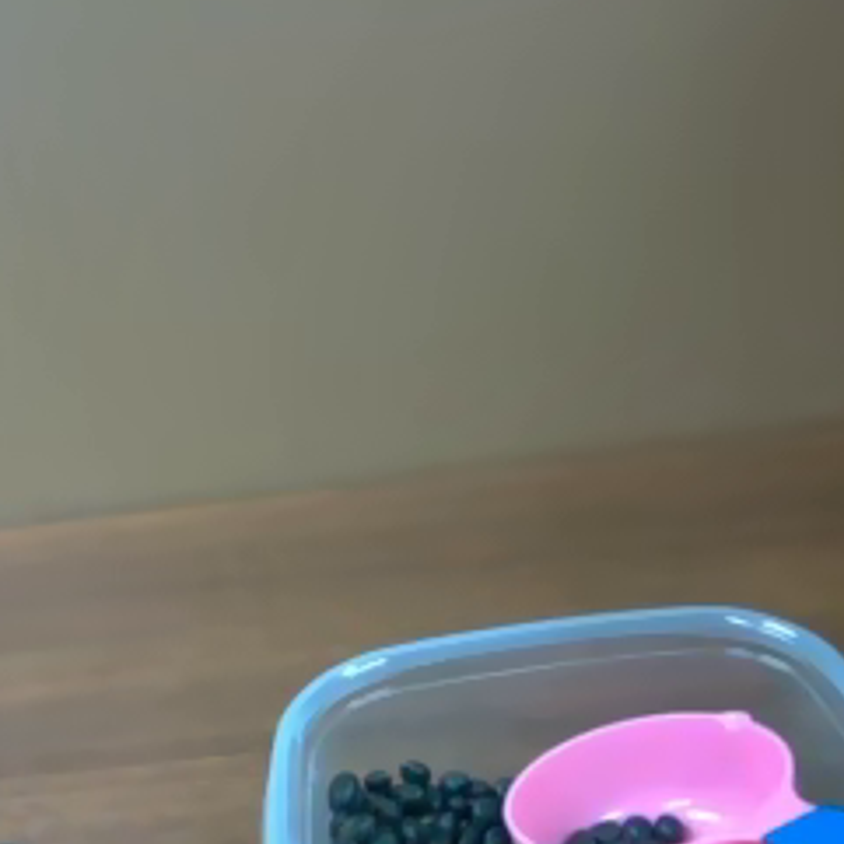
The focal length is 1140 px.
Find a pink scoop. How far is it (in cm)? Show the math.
Position in the image: (702, 768)
Edge pixels: (506, 825), (792, 777)
Span in the image = √((792 - 506)² + (825 - 777)²) = 290 px
Physical span ≈ 7.7 cm
Depth = focal length × physical span / span in the image = 1140 × 7.7 / 290 = 30.3 cm
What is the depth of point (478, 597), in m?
0.508
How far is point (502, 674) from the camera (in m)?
0.341
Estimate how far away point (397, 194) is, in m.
0.574
